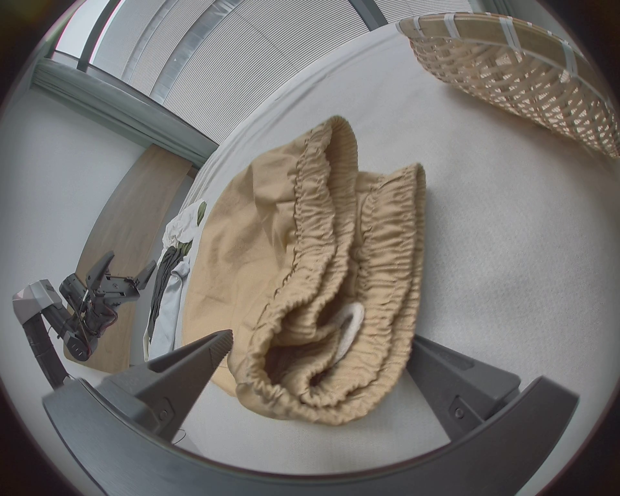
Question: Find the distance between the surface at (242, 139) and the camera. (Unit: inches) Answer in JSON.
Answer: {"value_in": 19.1}

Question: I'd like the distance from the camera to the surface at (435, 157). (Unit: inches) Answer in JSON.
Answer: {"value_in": 3.5}

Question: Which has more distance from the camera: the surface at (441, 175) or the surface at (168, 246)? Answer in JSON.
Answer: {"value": "surface at (168, 246)"}

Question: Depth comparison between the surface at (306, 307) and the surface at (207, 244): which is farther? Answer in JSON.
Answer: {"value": "surface at (207, 244)"}

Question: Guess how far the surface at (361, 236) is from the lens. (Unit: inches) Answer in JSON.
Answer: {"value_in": 3.1}

